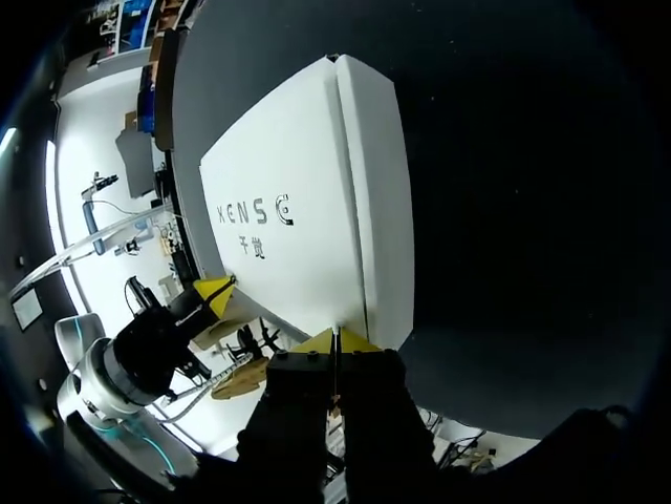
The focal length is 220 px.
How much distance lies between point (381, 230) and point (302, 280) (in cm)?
5.2

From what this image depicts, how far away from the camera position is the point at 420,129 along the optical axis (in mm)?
79

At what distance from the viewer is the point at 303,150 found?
75 millimetres

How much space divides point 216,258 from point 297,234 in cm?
36.5

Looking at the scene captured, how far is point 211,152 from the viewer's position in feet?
0.467

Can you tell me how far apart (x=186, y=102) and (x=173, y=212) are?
36.35 inches

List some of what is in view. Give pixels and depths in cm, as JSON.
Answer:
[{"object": "box", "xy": [305, 209], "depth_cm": 8.7}]

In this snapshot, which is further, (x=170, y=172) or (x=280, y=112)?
(x=170, y=172)

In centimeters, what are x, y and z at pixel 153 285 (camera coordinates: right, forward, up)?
(-272.4, 239.2, -48.1)

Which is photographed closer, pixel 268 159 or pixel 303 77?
pixel 303 77

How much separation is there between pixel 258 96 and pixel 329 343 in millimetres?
190

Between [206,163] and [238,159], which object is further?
[206,163]

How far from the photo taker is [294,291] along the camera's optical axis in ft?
0.393

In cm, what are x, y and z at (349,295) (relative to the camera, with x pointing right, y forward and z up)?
(0.5, 9.0, -1.8)

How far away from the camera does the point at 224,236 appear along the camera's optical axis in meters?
0.175

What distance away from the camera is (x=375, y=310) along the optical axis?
8.4cm

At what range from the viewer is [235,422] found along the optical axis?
222.7cm

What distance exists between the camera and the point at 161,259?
2479mm
